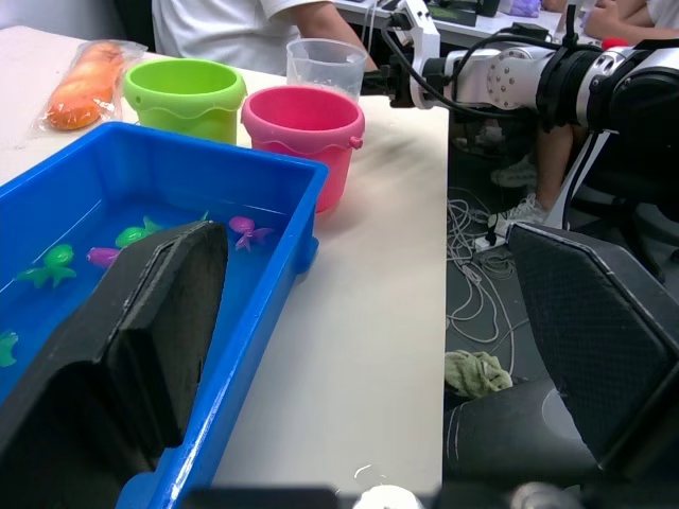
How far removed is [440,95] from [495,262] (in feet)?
3.848

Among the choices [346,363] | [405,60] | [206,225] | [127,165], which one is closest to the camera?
[206,225]

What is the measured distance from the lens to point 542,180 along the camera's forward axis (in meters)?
1.461

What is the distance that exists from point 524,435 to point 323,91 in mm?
386

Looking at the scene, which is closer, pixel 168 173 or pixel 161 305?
pixel 161 305

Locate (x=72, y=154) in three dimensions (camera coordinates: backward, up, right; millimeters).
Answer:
(-304, 72, -193)

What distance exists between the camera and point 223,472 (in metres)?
0.226

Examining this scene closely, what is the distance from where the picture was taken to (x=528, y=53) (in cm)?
39.2

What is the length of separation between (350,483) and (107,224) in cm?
28.1

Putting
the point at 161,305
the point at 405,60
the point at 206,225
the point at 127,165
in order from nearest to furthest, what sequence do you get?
the point at 161,305 < the point at 206,225 < the point at 127,165 < the point at 405,60

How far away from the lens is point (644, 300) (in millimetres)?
62

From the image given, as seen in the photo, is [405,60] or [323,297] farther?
[405,60]

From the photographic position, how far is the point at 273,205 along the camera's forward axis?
0.355 meters

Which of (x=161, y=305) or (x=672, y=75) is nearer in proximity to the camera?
(x=161, y=305)

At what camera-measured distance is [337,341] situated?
0.999 ft

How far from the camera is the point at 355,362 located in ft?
0.962

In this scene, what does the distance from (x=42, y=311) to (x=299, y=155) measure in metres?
0.221

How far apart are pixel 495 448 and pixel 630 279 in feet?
1.309

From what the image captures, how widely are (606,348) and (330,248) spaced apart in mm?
321

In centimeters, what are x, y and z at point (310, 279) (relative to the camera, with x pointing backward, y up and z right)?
(-34.8, -2.2, -2.2)

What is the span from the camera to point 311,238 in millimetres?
333

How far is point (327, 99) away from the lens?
425 millimetres

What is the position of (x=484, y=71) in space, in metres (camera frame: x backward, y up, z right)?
(-0.421, 0.184, 0.150)
